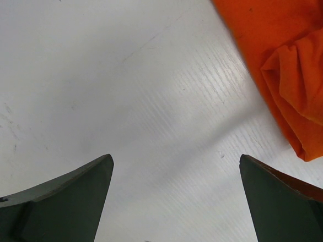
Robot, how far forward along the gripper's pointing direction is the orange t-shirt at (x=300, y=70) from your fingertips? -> 6.9cm
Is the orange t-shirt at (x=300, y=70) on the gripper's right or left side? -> right
